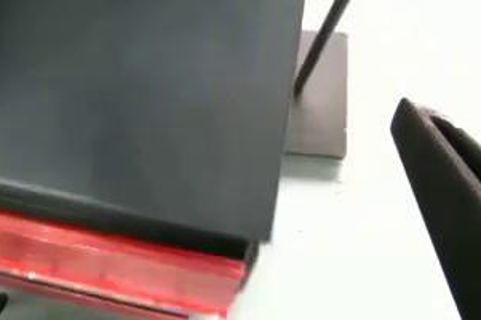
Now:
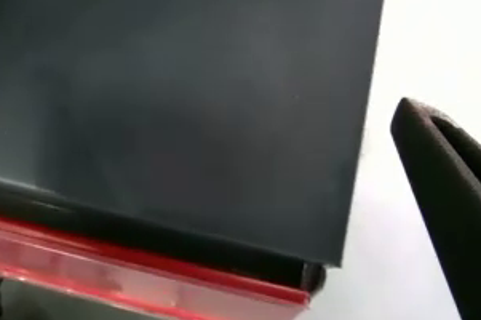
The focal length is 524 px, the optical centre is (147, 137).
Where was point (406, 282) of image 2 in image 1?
[395, 311]
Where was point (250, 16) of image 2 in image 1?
[193, 43]
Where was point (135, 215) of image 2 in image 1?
[103, 200]
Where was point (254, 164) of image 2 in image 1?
[198, 157]
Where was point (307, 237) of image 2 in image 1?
[240, 213]
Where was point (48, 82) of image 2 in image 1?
[33, 98]
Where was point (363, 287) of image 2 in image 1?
[353, 317]
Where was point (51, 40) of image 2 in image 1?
[36, 65]
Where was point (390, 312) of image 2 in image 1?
out of view
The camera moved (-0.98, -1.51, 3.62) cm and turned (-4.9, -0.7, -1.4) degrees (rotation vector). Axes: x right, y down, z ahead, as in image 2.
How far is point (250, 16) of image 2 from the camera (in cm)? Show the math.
Same point in image 1: (193, 43)
Lens distortion: small
Corrected for the turn = (193, 43) rotated by (4.9, 0.7, 1.4) degrees = (203, -3)
Disparity in x = 203 − 250 = -47 px
Pixels from centre = 203 − 147 = 56 px
Depth = (focal length × move right − pixels from centre × move ahead) / disparity = (524 × (-0.98) − 56 × 3.62) / (-47) = (-513.52 − 202.72) / (-47) = -716.24 / (-47) = 15.2 cm
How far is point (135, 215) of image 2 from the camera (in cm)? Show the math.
Same point in image 1: (103, 200)
Lens distortion: small
Corrected for the turn = (103, 200) rotated by (4.9, 0.7, 1.4) degrees = (109, 154)
Disparity in y = 154 − 215 = -61 px
Pixels from centre = 154 − 137 = 17 px
Depth = (focal length × move down − pixels from centre × move ahead) / disparity = (524 × (-1.51) − 17 × 3.62) / (-61) = (-791.24 − 61.54) / (-61) = -852.78 / (-61) = 14.0 cm
